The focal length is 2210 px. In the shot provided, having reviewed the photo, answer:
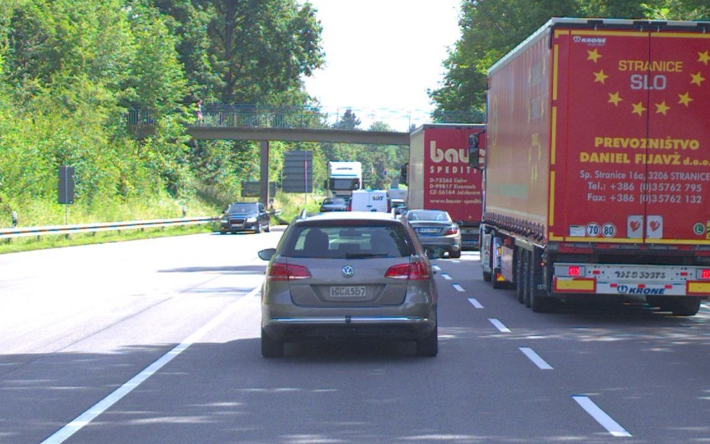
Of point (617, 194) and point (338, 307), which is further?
point (617, 194)

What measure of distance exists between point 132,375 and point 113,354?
2708 millimetres

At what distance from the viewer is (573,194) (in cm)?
2831

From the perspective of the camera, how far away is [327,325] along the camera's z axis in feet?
67.9

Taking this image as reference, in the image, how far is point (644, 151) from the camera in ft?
92.7

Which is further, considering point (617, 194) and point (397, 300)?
point (617, 194)

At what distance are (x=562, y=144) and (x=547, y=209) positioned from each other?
2.68 metres

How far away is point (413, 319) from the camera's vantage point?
816 inches

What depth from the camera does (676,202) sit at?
28257 mm

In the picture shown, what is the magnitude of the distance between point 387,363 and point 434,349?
6.38 ft

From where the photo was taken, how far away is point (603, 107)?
2822 centimetres

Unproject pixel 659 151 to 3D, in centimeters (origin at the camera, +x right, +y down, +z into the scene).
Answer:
(391, -90, 2827)

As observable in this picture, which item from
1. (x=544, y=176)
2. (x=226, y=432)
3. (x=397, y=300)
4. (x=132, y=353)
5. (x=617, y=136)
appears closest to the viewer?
(x=226, y=432)

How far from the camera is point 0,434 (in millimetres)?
15048

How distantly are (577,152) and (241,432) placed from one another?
1386 cm

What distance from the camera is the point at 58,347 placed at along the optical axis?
2394 cm

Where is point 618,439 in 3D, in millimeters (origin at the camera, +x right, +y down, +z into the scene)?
(1750, 1434, 14644)

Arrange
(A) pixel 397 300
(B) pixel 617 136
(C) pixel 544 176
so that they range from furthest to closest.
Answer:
(C) pixel 544 176 > (B) pixel 617 136 > (A) pixel 397 300

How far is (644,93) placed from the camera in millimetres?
28241

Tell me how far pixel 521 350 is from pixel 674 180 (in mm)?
5825

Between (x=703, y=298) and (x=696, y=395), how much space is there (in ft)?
42.6

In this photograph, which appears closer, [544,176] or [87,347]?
[87,347]

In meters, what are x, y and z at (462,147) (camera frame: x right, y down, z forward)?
(3.32, -2.29, 68.30)
